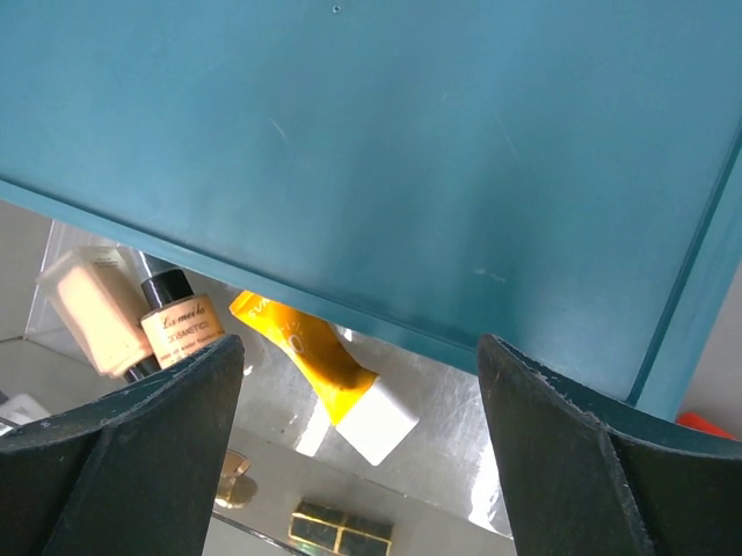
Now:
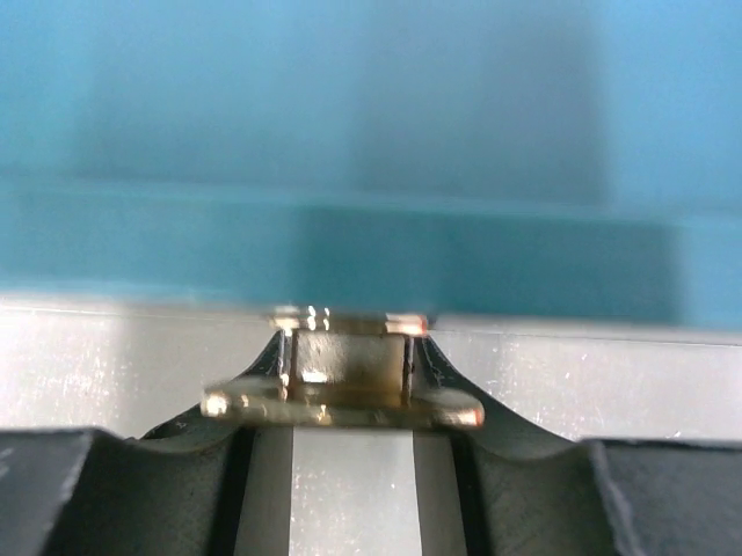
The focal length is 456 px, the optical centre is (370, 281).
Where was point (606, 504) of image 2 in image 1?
on the gripper
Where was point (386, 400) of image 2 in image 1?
on the gripper
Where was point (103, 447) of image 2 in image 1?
on the gripper
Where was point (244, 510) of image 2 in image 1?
on the gripper
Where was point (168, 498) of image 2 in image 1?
on the gripper
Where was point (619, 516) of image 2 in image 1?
on the gripper
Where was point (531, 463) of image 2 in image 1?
on the gripper
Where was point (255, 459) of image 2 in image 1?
on the gripper
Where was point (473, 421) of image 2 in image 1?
moved
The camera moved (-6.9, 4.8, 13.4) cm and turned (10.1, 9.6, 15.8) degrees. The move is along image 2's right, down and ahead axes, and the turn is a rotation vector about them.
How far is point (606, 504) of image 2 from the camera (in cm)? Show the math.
Same point in image 1: it moves with the camera, so can't triangulate
Estimated depth ≈ 3.1 cm
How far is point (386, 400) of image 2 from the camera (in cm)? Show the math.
Same point in image 1: it moves with the camera, so can't triangulate
Estimated depth ≈ 9.1 cm
